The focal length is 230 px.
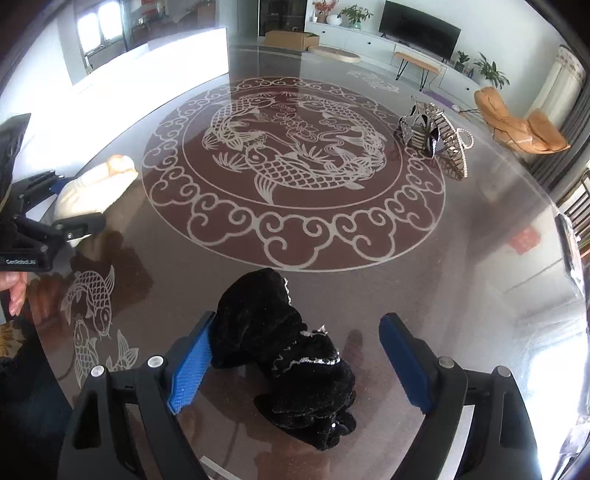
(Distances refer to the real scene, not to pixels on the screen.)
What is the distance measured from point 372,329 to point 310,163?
15.0 centimetres

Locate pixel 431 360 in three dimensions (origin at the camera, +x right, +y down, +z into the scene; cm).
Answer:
(5.0, 4.0, 6.8)

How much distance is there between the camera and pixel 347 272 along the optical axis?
15.2 centimetres

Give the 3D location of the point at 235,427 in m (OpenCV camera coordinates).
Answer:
(-0.038, 0.103, 0.102)

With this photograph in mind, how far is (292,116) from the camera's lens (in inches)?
9.24

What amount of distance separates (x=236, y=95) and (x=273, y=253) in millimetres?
260

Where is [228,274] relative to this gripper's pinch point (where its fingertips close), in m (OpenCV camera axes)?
(-0.047, -0.022, 0.016)

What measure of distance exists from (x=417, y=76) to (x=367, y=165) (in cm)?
262.3

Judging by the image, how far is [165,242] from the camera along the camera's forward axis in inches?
5.99

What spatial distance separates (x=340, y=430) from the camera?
0.093 m

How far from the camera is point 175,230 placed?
157mm

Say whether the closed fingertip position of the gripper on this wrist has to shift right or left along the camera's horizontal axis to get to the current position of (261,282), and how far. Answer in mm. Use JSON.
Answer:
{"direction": "left", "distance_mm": 20}

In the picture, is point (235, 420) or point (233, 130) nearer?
point (235, 420)

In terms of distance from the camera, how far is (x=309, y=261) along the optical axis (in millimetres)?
153

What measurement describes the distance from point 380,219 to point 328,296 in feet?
0.258

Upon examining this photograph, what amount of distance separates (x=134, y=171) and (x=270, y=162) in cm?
13.3

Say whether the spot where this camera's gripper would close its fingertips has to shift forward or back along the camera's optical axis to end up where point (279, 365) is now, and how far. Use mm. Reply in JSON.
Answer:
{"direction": "back", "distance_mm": 34}

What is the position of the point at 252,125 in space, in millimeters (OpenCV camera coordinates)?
(-51, -144, 223)

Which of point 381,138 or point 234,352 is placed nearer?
point 234,352

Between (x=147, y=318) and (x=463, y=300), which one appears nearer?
(x=147, y=318)

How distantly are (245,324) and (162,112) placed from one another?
0.334 m

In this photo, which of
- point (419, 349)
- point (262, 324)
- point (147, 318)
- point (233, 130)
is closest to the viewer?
point (419, 349)

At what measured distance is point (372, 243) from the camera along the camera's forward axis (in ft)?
0.536

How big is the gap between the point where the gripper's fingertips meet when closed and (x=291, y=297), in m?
0.016

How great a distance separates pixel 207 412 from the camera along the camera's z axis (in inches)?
4.12

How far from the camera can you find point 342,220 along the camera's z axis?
0.559 ft

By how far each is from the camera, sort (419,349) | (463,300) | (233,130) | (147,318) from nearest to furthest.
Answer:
1. (419,349)
2. (147,318)
3. (463,300)
4. (233,130)
